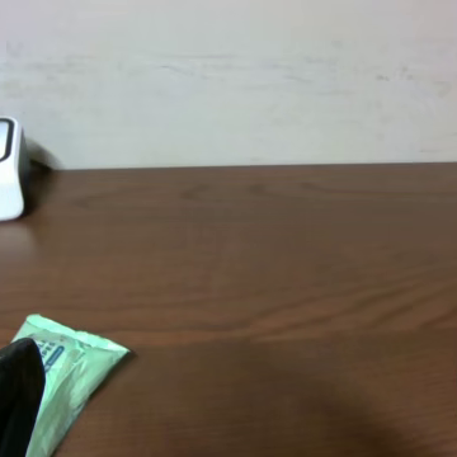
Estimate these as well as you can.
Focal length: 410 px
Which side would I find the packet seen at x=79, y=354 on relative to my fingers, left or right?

left

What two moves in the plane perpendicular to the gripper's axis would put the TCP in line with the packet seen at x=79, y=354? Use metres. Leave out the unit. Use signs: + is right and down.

-0.111, 0.118

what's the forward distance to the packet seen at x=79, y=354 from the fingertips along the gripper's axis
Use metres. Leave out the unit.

0.138

